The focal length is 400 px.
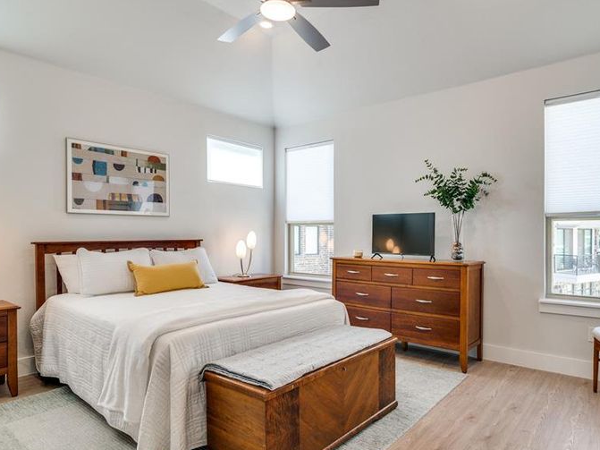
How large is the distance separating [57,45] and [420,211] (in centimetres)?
376

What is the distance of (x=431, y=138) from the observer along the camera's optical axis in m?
4.33

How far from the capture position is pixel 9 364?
3211mm

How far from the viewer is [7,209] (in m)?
3.65

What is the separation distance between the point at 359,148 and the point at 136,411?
3.73 m

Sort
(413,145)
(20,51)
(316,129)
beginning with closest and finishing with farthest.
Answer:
(20,51)
(413,145)
(316,129)

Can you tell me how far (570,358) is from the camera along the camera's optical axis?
335 centimetres

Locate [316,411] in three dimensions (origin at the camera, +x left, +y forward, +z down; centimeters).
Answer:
(-9, 218, 102)

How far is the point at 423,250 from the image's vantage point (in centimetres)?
411

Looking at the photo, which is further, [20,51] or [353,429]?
[20,51]

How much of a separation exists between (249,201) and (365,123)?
189 cm

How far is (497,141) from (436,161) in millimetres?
646

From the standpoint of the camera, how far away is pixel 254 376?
202cm

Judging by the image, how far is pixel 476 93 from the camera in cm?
400

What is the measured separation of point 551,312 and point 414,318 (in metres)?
1.24

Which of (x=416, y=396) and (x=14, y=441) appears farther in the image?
(x=416, y=396)

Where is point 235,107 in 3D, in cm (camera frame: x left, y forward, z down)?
(80, 531, -149)

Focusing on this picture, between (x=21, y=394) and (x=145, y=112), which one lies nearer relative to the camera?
(x=21, y=394)

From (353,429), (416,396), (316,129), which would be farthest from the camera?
(316,129)

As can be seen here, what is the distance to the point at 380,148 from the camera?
477cm

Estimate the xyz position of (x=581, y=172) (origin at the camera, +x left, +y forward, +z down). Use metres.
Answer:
(-2.50, 3.38, -0.47)

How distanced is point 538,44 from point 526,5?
0.39m

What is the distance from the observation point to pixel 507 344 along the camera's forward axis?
12.3ft
